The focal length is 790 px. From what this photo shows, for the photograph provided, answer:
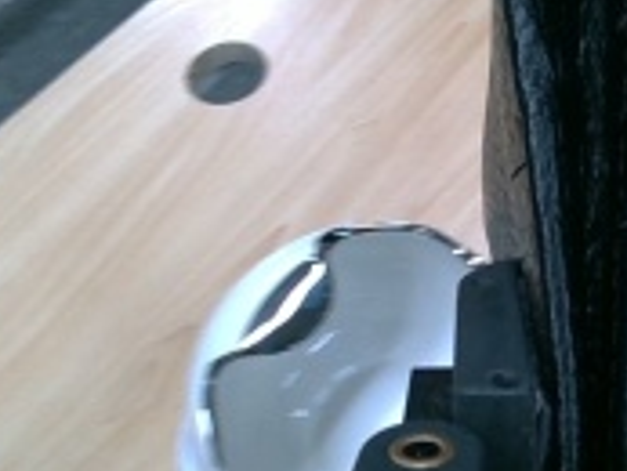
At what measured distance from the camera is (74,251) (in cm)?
45.9

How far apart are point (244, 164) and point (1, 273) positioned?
0.456ft

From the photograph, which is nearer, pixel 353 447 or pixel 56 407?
pixel 353 447

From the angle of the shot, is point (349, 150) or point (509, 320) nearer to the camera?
point (509, 320)

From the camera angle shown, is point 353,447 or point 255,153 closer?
point 353,447

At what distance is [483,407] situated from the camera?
3.09 inches

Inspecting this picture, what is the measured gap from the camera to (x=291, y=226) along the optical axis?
0.44 meters

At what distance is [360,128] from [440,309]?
0.507ft

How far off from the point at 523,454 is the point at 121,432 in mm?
346

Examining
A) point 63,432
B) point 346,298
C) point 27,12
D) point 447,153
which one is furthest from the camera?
point 27,12

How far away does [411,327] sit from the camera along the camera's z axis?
0.36 meters

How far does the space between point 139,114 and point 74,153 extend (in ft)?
0.14

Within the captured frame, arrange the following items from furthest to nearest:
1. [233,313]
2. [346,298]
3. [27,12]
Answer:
[27,12]
[346,298]
[233,313]

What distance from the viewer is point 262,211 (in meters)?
0.45

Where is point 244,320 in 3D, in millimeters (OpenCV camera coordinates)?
(-22, 30, 281)

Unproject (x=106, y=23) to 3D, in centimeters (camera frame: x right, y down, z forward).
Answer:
(-33.6, -35.7, 146.0)

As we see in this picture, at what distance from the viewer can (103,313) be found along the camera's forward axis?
43.5 cm

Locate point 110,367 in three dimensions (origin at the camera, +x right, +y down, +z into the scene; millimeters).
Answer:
(-98, 67, 418)

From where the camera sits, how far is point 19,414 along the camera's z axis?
415mm

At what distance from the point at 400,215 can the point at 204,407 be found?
0.18 m

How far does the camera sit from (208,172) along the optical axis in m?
0.47

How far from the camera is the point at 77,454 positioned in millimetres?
397

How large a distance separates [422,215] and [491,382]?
1.141 feet
